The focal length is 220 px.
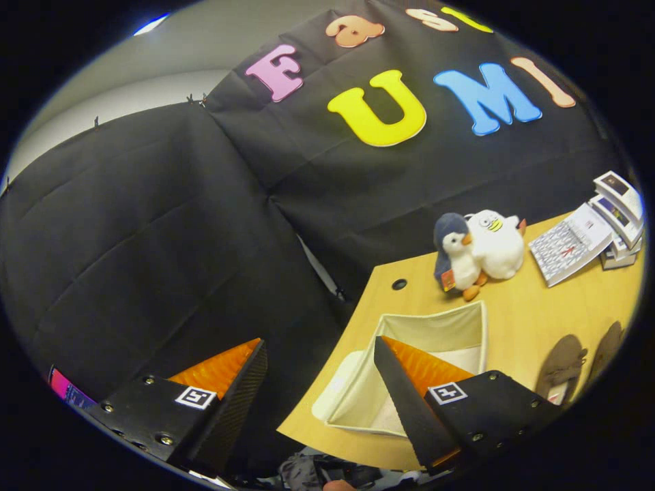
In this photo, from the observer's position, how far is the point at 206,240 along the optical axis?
2.254 ft

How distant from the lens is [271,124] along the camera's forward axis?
798 millimetres

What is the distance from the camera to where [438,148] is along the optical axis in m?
0.629

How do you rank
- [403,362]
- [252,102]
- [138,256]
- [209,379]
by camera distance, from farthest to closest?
1. [252,102]
2. [138,256]
3. [403,362]
4. [209,379]

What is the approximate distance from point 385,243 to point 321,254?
0.323 metres

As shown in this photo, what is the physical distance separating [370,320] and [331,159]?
0.672 metres

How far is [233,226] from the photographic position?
78.3 cm

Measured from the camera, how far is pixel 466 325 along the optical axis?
0.294 m

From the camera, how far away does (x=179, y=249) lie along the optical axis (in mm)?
604

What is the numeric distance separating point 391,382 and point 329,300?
95.9 cm

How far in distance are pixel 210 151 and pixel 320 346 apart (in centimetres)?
108.8

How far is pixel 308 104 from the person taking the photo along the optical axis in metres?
0.703

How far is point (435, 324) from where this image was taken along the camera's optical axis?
320 millimetres

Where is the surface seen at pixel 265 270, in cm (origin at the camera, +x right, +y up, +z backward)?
(-24.1, -10.9, -83.7)

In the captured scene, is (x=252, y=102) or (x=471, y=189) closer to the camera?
(x=471, y=189)

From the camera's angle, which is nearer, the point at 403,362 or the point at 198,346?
the point at 403,362

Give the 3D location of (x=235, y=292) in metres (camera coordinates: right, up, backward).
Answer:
(-0.318, -0.187, -0.716)

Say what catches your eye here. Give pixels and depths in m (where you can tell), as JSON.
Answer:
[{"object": "worktop", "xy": [518, 310]}, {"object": "storage box", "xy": [422, 327], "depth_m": 0.336}, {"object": "book", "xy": [569, 245]}]
